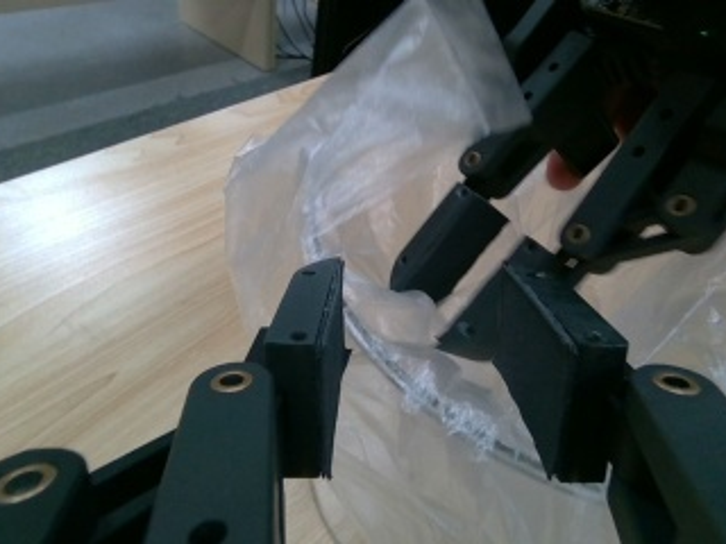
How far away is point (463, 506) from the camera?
24.0 centimetres

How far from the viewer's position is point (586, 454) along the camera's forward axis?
0.074 metres

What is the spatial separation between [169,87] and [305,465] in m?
1.888

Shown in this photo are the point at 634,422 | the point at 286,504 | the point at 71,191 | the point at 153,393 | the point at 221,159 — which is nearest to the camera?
the point at 634,422

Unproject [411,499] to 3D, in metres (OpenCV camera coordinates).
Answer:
(0.024, 0.112, 0.240)

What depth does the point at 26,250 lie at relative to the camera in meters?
0.311

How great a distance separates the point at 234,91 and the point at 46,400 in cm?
170.5

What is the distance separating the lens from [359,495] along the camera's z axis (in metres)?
0.238

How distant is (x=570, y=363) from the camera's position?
7.1 centimetres

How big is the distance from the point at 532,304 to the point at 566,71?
9.1cm

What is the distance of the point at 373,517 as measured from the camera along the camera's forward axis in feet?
0.760

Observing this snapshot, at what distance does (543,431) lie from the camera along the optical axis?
7.8 cm

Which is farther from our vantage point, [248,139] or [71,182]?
[248,139]

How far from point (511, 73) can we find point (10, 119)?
1742mm

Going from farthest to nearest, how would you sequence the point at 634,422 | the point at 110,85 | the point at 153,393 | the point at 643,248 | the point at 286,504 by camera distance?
the point at 110,85 > the point at 153,393 > the point at 286,504 > the point at 643,248 > the point at 634,422

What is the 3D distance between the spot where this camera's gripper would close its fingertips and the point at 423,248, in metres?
0.042

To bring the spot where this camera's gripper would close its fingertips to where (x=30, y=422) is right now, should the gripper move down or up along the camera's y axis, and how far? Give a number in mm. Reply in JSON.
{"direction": "down", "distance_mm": 65}

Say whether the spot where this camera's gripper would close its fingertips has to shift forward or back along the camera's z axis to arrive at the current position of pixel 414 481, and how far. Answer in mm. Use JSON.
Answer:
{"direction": "forward", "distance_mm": 132}

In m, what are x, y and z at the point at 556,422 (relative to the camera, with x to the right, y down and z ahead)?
(0.030, 0.023, 0.074)

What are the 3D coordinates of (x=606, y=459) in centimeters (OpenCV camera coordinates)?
(3.8, 2.9, 7.4)

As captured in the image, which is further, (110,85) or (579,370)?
(110,85)

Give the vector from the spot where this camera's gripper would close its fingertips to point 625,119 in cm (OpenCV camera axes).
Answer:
(7.2, -5.7, 4.3)

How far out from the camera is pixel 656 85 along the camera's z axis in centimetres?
13.9

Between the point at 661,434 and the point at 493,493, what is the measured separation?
20.7cm

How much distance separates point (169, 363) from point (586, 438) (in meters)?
0.243

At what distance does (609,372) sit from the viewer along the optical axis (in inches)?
2.79

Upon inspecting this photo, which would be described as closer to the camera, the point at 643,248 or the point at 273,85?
the point at 643,248
